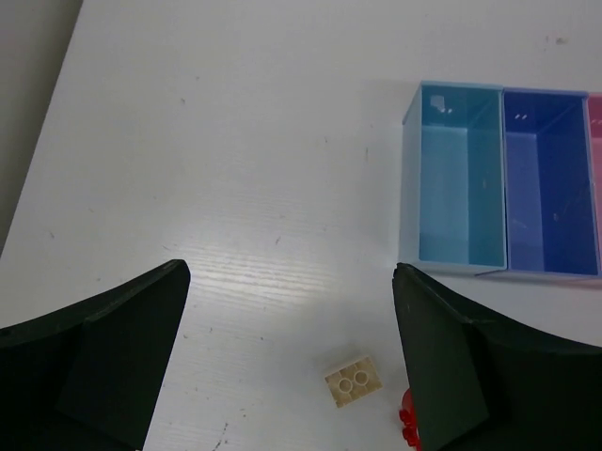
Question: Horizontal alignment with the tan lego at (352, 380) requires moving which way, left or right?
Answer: right

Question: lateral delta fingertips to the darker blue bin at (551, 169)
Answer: right 25.5 centimetres

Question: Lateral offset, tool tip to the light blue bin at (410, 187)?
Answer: right 10.9 centimetres

